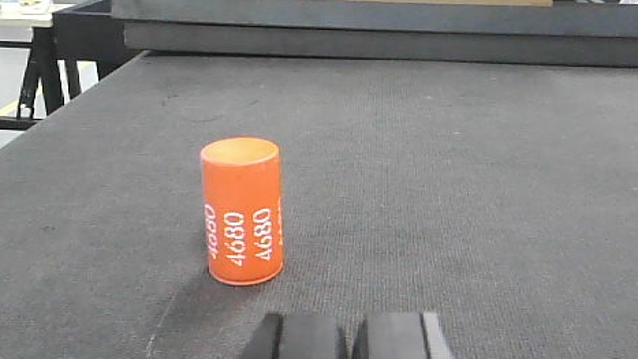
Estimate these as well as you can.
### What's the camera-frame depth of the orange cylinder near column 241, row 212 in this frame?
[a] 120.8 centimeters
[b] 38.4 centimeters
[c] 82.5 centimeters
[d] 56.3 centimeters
[b]

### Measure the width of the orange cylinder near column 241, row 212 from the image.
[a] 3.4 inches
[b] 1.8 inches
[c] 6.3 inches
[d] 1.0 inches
[b]

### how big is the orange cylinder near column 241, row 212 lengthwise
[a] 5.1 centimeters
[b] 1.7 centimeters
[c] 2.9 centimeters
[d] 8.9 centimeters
[d]

